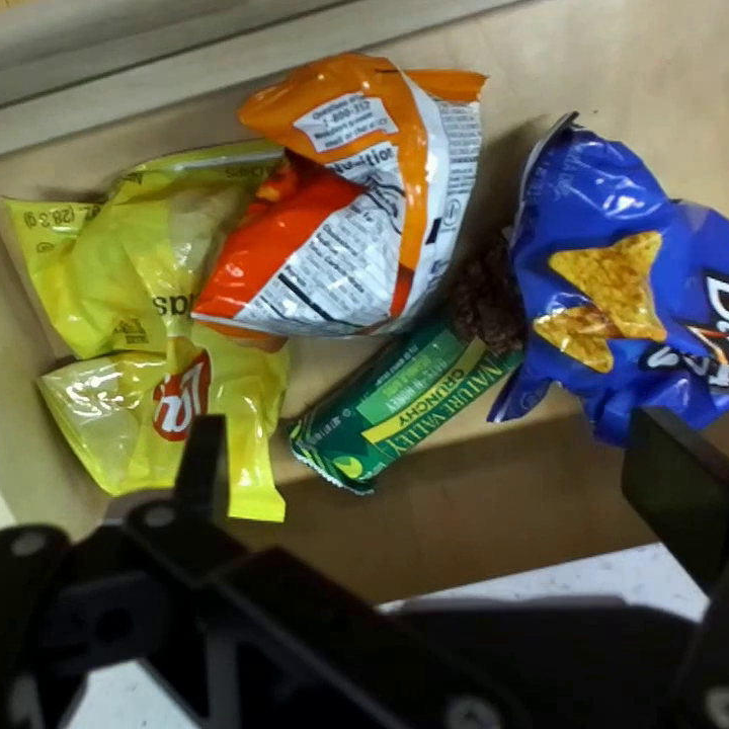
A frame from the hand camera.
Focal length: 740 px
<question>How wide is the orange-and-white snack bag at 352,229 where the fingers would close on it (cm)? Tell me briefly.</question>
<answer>That'd be about 6.6 centimeters.</answer>
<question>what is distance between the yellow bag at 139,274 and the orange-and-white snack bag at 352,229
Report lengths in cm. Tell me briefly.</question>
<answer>It's about 8.3 centimeters.</answer>
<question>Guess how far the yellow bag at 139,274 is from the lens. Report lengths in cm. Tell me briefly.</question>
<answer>I'd estimate 26.8 centimeters.</answer>
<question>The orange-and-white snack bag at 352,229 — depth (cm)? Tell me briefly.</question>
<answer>23.1 centimeters, roughly.</answer>
